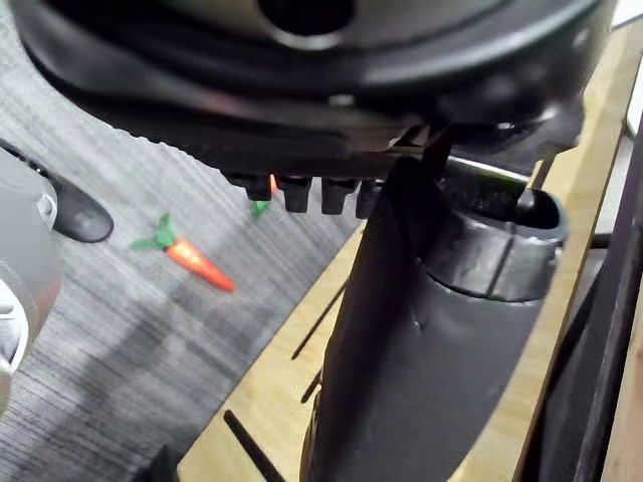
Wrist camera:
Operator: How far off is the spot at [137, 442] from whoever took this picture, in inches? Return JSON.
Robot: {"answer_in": 22.0}
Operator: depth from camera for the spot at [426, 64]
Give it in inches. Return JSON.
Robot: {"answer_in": 1.5}
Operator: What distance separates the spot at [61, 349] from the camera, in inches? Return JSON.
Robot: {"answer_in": 19.8}
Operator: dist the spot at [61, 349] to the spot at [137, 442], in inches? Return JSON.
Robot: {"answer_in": 8.7}
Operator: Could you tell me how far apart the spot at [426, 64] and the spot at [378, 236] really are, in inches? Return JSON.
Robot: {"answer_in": 1.1}
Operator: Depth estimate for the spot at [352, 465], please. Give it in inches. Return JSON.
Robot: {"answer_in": 2.5}
